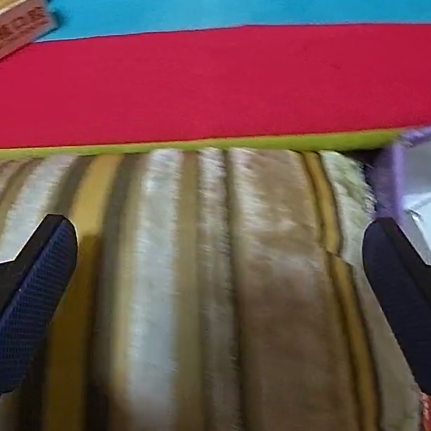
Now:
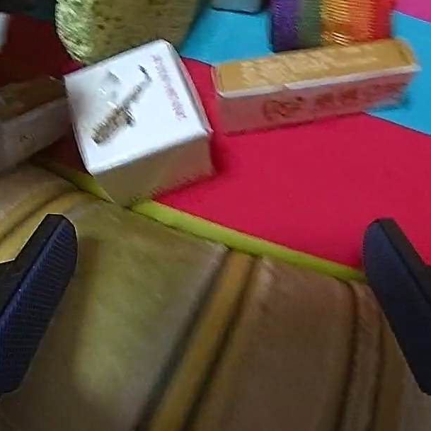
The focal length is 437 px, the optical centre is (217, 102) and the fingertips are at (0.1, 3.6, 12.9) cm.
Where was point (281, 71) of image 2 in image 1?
out of view
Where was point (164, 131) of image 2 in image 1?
out of view
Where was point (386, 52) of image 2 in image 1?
out of view
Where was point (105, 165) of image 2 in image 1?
out of view
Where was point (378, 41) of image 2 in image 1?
out of view
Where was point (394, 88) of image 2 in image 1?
[38, 15]
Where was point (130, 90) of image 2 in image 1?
out of view
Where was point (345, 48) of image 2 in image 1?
out of view
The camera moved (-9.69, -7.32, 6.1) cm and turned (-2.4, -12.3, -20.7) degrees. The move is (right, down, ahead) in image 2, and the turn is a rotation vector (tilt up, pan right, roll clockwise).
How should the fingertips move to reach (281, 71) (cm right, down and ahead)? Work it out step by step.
In image 1: out of view, so can't triangulate
Depth ≈ 15.6 cm
Right of the camera = (x - centre x) × depth / focal length = (281 - 217) × 15.6 / 437 = 2.3 cm
Down from the camera = (y - centre y) × depth / focal length = (71 - 102) × 15.6 / 437 = -1.1 cm
Offset = (right, down, depth) - fingertips = (2.3, -1.1, 15.6) - (0.1, 3.6, 12.9) = (2.2, -4.7, 2.7) cm
If I closed now, would that point be between the fingertips? no
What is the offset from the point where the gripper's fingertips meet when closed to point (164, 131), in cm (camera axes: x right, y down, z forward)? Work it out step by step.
In image 1: out of view, so can't triangulate
Depth ≈ 13.6 cm
Right of the camera = (x - centre x) × depth / focal length = (164 - 217) × 13.6 / 437 = -1.6 cm
Down from the camera = (y - centre y) × depth / focal length = (131 - 102) × 13.6 / 437 = 0.9 cm
Offset = (right, down, depth) - fingertips = (-1.6, 0.9, 13.6) - (0.1, 3.6, 12.9) = (-1.7, -2.7, 0.7) cm
If I closed now, would that point be between the fingertips? no
